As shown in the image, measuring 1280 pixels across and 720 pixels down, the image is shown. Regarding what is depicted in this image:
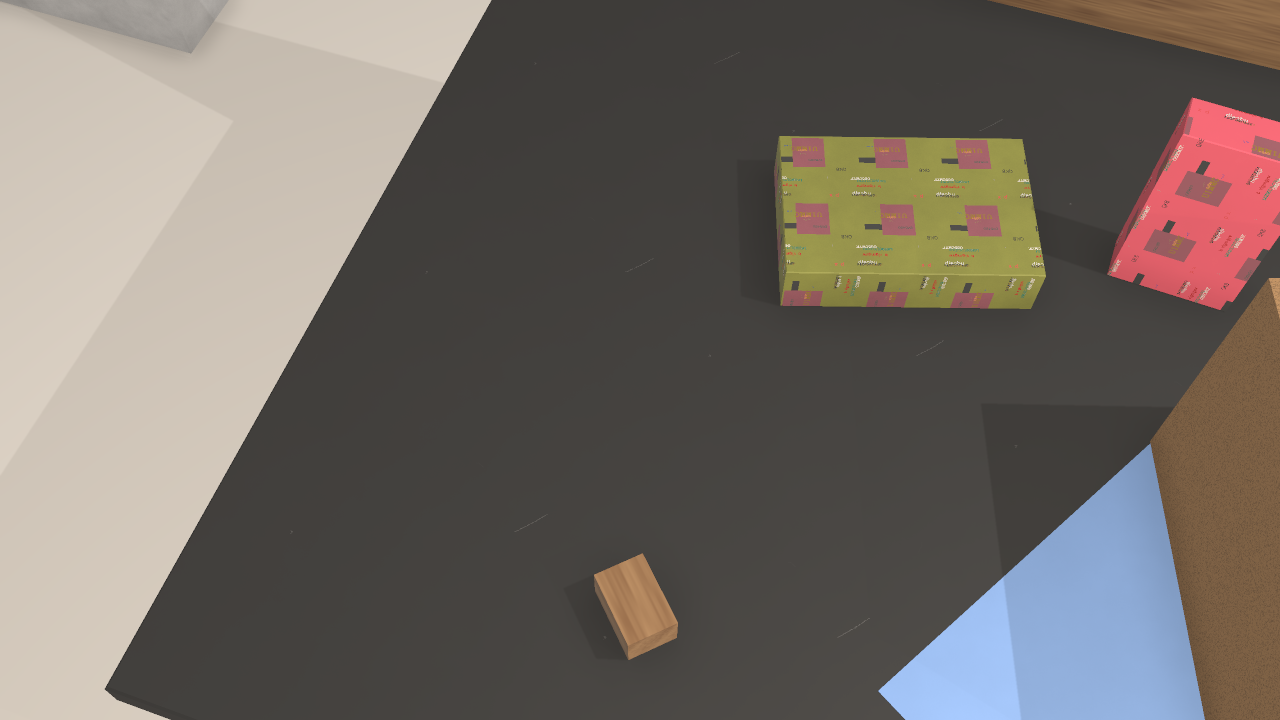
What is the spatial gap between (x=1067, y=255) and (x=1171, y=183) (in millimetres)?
132

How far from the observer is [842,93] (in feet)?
3.875

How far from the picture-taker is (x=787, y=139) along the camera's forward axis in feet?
3.582

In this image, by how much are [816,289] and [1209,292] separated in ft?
1.031

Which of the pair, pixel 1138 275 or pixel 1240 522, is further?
pixel 1138 275

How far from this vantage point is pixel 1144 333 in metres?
1.052

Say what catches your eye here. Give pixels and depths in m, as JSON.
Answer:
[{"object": "box", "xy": [906, 223], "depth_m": 1.048}]

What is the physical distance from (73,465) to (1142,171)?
1423 mm

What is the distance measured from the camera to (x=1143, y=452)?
997 mm

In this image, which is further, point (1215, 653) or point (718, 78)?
point (718, 78)

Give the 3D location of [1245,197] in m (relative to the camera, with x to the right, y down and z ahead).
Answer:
(0.439, -0.118, 0.955)

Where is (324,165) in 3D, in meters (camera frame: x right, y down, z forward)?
(-0.499, -0.307, 2.084)

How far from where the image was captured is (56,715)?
1.638 metres

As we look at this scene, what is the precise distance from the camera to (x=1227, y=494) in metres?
0.865

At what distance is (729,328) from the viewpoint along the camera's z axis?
105.4 centimetres

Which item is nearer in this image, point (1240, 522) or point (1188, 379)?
point (1240, 522)

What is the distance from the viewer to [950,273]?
102.3cm

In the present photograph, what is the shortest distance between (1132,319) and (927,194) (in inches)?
7.57
